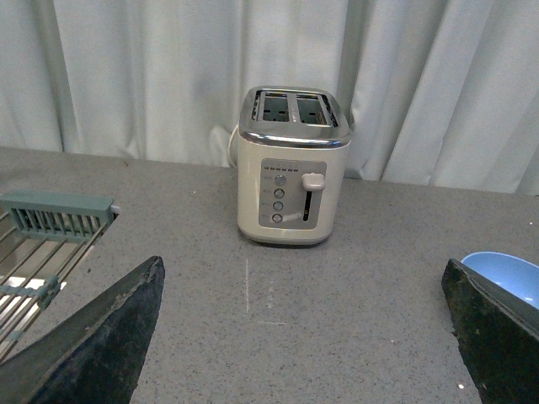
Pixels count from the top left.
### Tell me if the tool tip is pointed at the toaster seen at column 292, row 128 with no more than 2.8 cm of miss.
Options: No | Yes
No

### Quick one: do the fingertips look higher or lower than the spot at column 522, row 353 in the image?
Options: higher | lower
higher

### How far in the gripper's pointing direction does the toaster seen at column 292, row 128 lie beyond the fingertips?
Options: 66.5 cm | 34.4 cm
34.4 cm

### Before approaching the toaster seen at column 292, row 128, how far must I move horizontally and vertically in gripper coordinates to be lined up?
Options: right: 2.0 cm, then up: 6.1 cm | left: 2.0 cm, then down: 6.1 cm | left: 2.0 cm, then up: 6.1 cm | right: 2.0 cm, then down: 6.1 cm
right: 2.0 cm, then down: 6.1 cm

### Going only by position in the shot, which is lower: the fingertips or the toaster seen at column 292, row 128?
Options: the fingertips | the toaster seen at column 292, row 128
the fingertips

